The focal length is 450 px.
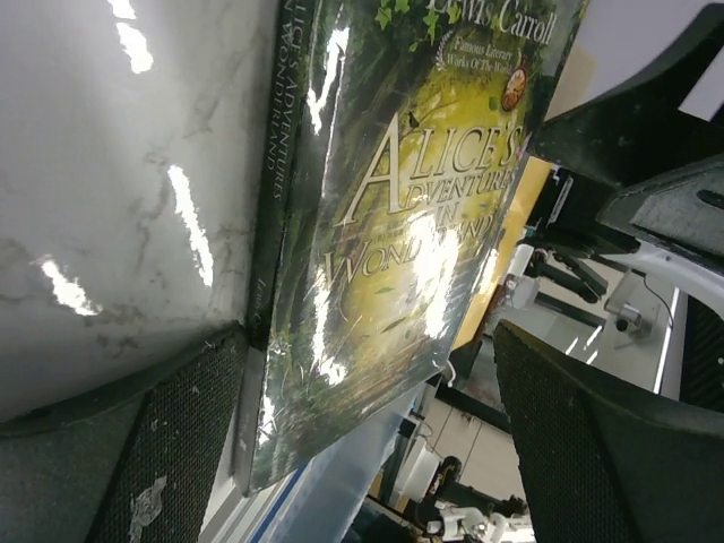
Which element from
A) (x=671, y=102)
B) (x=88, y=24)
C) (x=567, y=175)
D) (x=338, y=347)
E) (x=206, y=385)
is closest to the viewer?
(x=88, y=24)

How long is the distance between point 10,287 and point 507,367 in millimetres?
119

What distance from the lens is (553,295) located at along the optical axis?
194.26 inches

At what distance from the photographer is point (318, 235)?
0.131 meters

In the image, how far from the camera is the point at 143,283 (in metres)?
0.101

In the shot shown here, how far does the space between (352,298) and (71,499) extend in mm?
107

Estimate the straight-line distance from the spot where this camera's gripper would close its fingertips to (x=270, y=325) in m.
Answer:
0.031

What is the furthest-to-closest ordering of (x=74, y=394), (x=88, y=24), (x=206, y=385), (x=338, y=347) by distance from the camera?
(x=338, y=347) → (x=206, y=385) → (x=74, y=394) → (x=88, y=24)

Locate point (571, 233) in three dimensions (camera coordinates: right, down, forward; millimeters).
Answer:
(189, -37, 411)

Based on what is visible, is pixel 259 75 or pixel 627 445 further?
pixel 259 75

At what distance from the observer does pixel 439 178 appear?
0.165 m

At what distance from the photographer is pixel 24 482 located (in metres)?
0.057

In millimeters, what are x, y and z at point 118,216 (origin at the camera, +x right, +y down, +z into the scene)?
(-50, -11, 87)

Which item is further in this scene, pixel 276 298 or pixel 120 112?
pixel 276 298

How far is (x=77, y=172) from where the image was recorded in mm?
76

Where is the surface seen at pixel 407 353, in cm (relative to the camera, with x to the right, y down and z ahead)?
(2.1, 4.3, 23.6)

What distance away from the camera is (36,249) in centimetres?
7.5

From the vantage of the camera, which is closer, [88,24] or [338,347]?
[88,24]

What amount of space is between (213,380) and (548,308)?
5219 mm

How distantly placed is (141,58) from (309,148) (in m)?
0.044

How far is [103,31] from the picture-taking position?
70mm

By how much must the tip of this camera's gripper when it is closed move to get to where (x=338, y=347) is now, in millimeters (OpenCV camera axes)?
(-10, 11, 26)

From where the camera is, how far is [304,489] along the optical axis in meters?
0.316

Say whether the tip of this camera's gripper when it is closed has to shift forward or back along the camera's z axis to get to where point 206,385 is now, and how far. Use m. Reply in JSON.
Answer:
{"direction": "back", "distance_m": 0.032}

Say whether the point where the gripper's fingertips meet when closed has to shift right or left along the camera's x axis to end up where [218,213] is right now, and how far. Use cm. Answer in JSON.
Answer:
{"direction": "left", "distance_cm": 3.7}

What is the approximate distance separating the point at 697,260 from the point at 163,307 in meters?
0.196

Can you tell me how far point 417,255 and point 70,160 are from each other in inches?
5.18
